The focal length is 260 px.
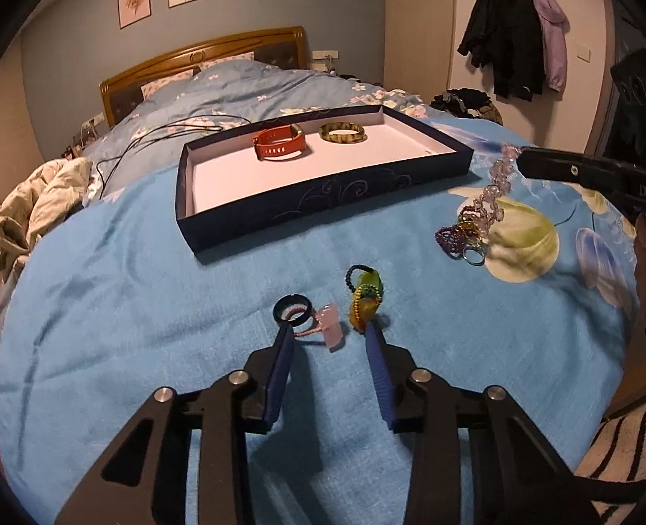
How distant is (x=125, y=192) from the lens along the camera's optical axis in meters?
0.25

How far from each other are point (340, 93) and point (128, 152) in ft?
2.71

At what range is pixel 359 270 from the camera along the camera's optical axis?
0.16 meters

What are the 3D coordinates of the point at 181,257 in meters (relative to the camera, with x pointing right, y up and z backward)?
(-0.108, 0.004, -0.176)

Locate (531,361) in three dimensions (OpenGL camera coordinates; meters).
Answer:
(0.125, -0.060, -0.109)

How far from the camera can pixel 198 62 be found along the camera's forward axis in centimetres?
140.3

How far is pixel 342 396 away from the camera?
110 mm

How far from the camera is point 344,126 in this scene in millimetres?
335

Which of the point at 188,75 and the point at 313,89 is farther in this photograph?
the point at 188,75

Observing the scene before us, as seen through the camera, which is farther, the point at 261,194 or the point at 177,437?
the point at 261,194

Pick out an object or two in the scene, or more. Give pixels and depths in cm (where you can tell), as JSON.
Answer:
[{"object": "red watch band", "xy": [279, 144]}, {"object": "striped rug", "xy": [615, 456]}, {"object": "gold-green bangle", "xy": [343, 132]}, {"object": "black ring", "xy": [291, 314]}, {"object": "clear crystal bead bracelet", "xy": [494, 188]}, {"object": "dark blue tray", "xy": [322, 196], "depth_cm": 19.6}]

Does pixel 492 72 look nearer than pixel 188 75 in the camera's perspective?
Yes

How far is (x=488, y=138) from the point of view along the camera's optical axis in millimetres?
354

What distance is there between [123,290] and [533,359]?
28.7cm

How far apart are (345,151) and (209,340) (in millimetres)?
247

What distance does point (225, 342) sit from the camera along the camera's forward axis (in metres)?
0.13

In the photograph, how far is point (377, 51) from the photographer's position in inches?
75.00

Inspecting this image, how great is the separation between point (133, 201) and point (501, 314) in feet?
1.21
